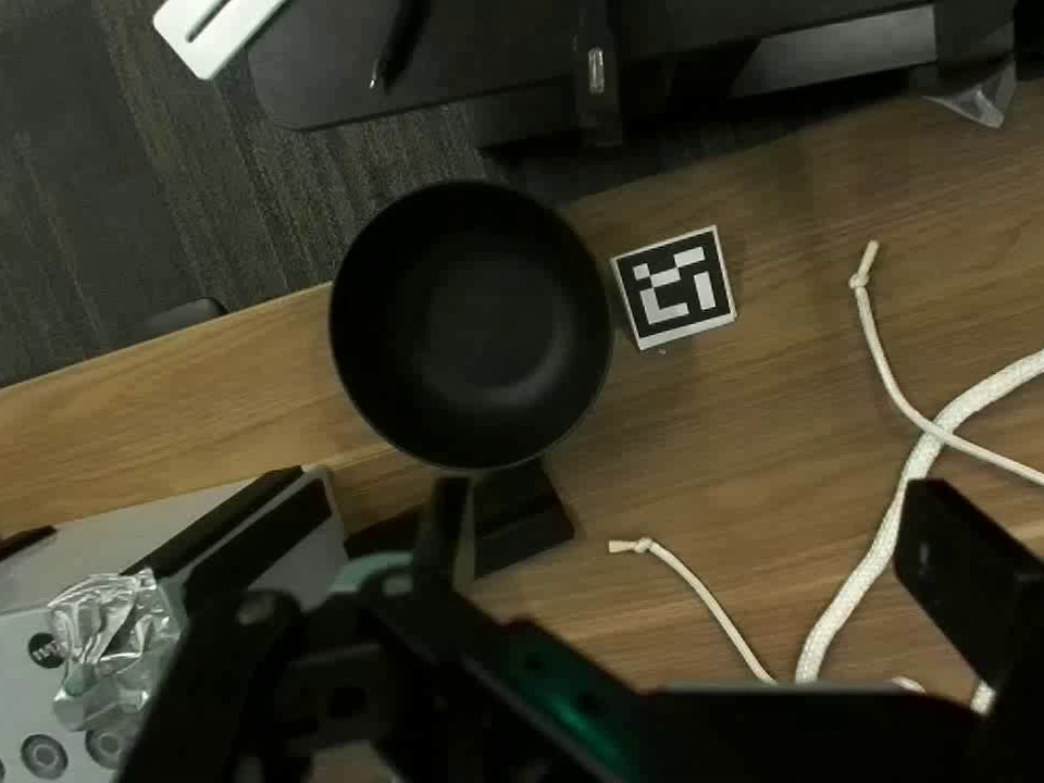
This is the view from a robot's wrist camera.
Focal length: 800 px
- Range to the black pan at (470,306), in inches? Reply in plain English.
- The camera is separated from the black pan at (470,306) by 20.9 in.
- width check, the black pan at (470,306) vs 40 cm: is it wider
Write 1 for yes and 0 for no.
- 0
